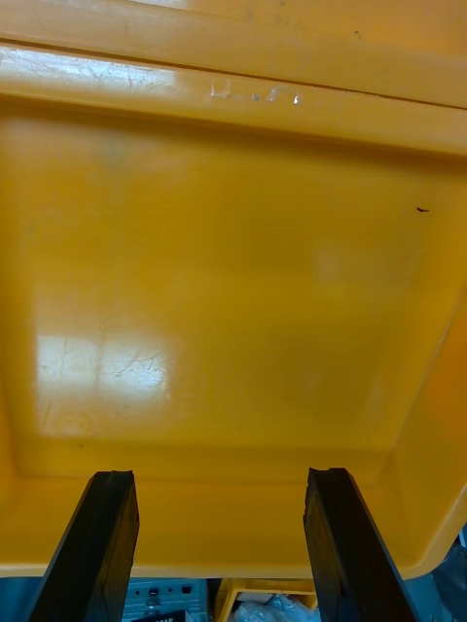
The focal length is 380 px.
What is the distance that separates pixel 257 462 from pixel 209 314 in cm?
14.2

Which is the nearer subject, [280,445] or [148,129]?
[148,129]

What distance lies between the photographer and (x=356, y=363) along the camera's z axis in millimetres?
268

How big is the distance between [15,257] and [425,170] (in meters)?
0.237

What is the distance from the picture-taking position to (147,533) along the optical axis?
283 millimetres

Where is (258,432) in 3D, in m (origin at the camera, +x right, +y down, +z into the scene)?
(0.026, 0.101, 0.292)

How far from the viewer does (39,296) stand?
0.231m

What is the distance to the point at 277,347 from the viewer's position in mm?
258

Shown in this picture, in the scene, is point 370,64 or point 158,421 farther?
point 158,421

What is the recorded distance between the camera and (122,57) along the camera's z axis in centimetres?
12.6

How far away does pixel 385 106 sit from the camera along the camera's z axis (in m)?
0.136

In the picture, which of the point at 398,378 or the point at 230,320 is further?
the point at 398,378

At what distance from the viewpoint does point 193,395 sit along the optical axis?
272 millimetres

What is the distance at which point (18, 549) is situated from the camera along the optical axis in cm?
25.4

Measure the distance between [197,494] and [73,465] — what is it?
0.328 ft

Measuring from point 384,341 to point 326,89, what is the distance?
0.179 metres

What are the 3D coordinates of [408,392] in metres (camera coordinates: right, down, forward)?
(0.137, 0.067, 0.283)

